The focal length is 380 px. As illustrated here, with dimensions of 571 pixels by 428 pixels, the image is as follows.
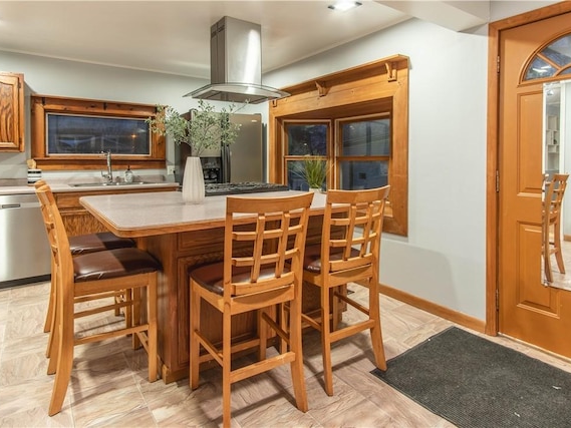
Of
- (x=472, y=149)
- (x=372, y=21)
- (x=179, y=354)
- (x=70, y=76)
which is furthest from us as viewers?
(x=70, y=76)

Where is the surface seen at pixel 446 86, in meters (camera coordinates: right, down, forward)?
(1.22, -0.97, 2.87)

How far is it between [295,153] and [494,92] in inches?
107

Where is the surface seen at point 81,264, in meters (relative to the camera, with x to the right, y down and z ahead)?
(-1.06, 0.26, 2.00)

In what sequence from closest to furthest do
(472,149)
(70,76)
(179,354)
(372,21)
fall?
(179,354) → (472,149) → (372,21) → (70,76)

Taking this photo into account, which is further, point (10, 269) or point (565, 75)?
point (10, 269)

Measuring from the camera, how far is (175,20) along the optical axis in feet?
10.5

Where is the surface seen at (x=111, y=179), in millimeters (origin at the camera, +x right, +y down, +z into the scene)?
(-2119, -416, 4694)

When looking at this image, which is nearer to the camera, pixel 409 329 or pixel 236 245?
pixel 236 245

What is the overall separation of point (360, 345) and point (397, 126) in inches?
72.4

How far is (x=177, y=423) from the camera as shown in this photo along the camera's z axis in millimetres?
1797

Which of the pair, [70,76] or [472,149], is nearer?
[472,149]

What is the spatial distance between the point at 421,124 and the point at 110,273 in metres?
2.51

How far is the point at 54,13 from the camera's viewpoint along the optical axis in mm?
3082

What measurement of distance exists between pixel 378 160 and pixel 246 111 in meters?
2.21

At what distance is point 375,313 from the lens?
7.25ft

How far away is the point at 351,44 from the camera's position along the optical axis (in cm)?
371

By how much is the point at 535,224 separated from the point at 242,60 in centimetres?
254

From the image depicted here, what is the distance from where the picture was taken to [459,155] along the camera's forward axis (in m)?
2.81

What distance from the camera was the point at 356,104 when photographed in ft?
12.2

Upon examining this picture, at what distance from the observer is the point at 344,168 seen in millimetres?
4664

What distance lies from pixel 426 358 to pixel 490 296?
718 millimetres

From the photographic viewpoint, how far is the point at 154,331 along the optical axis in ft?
6.89
